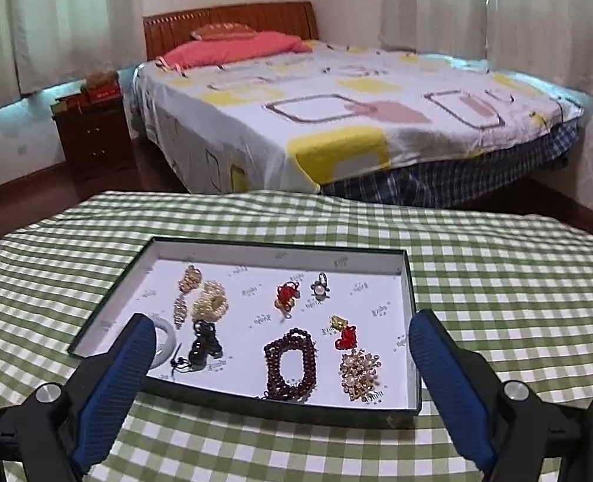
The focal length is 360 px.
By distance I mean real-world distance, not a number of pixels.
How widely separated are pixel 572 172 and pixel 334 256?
1.55 m

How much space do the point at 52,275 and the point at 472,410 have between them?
54.8cm

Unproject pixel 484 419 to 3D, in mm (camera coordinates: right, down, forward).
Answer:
(44, 42, 69)

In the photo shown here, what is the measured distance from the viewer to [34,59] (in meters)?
1.60

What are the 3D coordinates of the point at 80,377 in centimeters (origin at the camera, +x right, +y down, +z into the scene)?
(-5.5, 3.6, 7.7)

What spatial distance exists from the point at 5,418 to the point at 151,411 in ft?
0.84

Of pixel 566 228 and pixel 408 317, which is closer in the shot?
pixel 408 317

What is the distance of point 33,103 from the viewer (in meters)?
1.81

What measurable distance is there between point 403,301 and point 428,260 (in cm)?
9.2

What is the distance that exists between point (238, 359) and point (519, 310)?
1.036 ft

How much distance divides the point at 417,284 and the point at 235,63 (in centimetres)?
183.4

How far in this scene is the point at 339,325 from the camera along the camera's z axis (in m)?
0.36

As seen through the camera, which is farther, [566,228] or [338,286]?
[566,228]

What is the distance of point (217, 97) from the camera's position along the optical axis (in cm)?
98.2

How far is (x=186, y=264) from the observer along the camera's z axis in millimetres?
459

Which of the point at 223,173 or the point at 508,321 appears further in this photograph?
the point at 223,173

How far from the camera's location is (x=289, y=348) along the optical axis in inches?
13.41

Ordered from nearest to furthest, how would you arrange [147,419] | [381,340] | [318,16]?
[147,419] → [381,340] → [318,16]

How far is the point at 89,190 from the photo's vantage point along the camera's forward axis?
6.100 ft

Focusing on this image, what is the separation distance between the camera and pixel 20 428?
0.178ft

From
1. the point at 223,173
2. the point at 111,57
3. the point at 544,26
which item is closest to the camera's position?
the point at 223,173

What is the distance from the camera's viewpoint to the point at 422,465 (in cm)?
23.3

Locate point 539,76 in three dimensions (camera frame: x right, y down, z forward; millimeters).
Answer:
(1087, -704, 1205)
